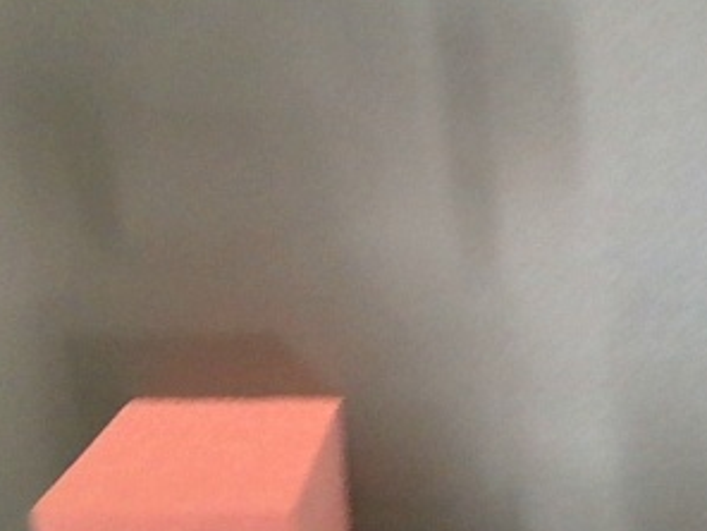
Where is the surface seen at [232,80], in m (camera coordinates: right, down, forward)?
(-0.029, -0.046, 0.229)

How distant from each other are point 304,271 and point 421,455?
0.195 ft

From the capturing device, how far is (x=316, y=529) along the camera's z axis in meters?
0.215

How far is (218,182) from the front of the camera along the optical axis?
9.35 inches

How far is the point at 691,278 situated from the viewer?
0.226m

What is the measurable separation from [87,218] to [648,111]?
145 millimetres

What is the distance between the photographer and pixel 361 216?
234 mm

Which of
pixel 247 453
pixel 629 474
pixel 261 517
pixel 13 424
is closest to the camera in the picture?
pixel 261 517

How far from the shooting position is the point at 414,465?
0.824 feet

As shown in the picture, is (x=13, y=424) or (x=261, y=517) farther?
(x=13, y=424)

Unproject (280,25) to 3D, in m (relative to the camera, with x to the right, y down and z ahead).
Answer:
(-0.017, -0.058, 0.224)

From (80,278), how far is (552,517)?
0.142m

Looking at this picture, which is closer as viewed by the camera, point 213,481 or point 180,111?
point 213,481

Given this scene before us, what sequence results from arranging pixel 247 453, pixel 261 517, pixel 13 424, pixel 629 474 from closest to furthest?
pixel 261 517, pixel 247 453, pixel 629 474, pixel 13 424

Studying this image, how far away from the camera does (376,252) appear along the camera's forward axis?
23.6cm

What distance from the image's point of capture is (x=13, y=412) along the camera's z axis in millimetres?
265

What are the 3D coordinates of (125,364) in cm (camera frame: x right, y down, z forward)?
(-6.2, 2.7, 25.6)

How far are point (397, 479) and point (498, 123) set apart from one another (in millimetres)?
100

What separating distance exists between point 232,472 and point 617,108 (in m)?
0.124

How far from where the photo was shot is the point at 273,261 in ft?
0.791

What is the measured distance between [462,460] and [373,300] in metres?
0.050

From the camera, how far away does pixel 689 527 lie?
0.801ft

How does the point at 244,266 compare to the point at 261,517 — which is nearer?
the point at 261,517
